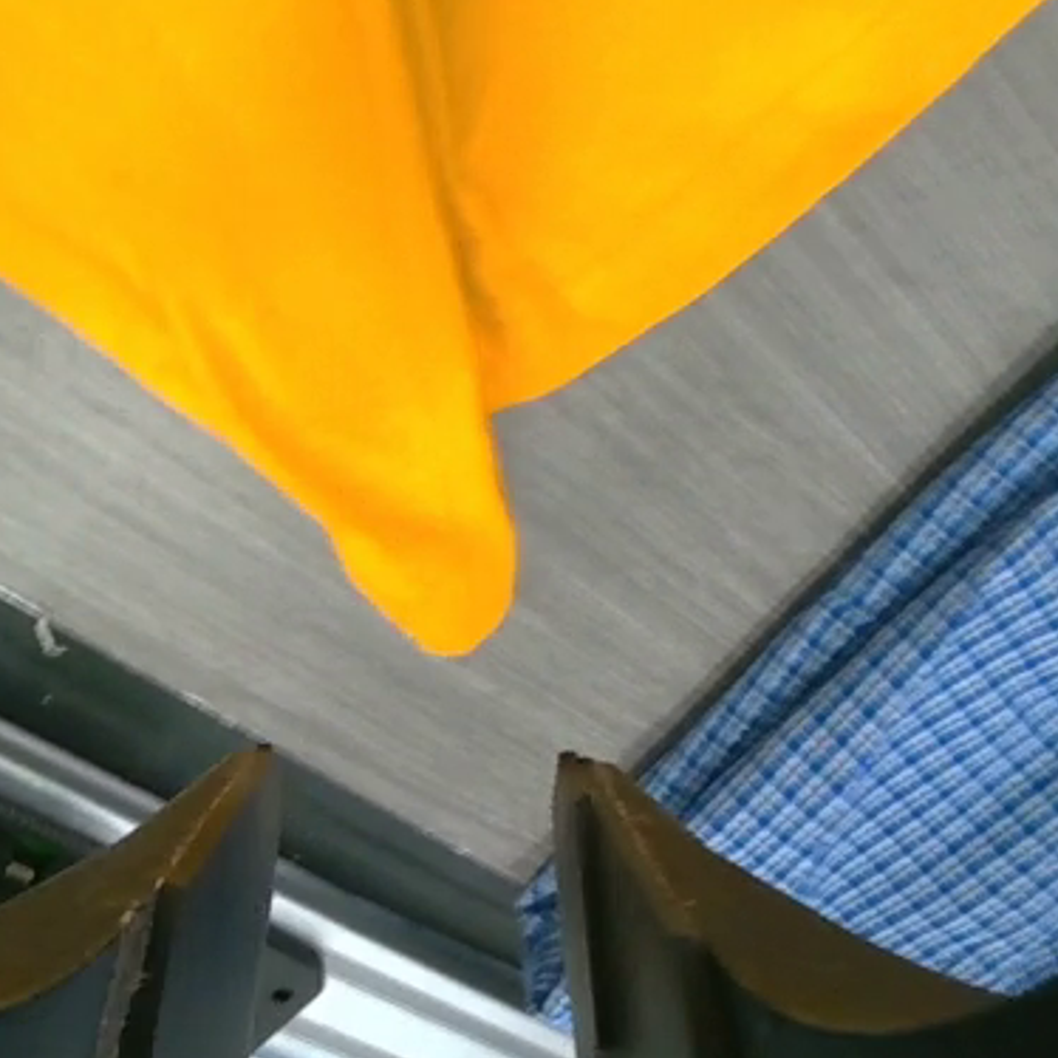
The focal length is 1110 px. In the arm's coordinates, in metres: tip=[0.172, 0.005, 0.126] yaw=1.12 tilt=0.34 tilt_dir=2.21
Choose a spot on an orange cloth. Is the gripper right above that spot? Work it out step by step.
Orange cloth: pixel (357, 202)
Spot straight below the gripper: (348, 449)
Gap right in the image ≈ 0.004 m
Gap up in the image ≈ 0.051 m
Image right, in the arm's axes = (cos(yaw), sin(yaw)) = (cos(1.12), sin(1.12)) = (0.436, 0.900)
Image up, in the arm's axes = (-sin(yaw), cos(yaw)) = (-0.900, 0.436)
Move = gap right · image right + gap up · image up = 0.004 · (0.436, 0.900) + 0.051 · (-0.900, 0.436) = (-0.044, 0.026) m
New position = tip + move = (0.172, 0.005) + (-0.044, 0.026) = (0.128, 0.031) m
Distance to move = √((-0.044)² + 0.026²) = 0.051 m
Lined up (within 0.02 m)? 0.051 ≥ 0.02, so no
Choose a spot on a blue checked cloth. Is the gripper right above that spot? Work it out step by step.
Blue checked cloth: pixel (1042, 739)
Spot straight below the gripper: (348, 449)
Gap right in the image ≈ 0.172 m
Gap up in the image ≈ -0.078 m
Image right, in the arm's axes = (cos(yaw), sin(yaw)) = (cos(1.12), sin(1.12)) = (0.436, 0.900)
Image up, in the arm's axes = (-sin(yaw), cos(yaw)) = (-0.900, 0.436)
Move = gap right · image right + gap up · image up = 0.172 · (0.436, 0.900) + (-0.078) · (-0.900, 0.436) = (0.145, 0.121) m
New position = tip + move = (0.172, 0.005) + (0.145, 0.121) = (0.317, 0.126) m
Distance to move = √(0.145² + 0.121²) = 0.189 m
Lined up (within 0.02 m)? 0.189 ≥ 0.02, so no
